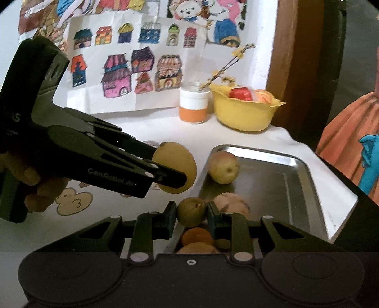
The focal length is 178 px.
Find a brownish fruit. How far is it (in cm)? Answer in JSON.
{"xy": [233, 204], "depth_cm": 19.5}
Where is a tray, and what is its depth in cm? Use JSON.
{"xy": [298, 163], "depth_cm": 31.5}
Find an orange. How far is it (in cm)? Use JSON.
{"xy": [197, 237], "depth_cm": 17.1}
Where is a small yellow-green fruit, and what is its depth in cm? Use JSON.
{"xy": [191, 214], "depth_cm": 13.0}
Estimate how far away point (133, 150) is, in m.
0.204
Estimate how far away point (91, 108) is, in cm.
37.6
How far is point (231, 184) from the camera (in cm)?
28.3
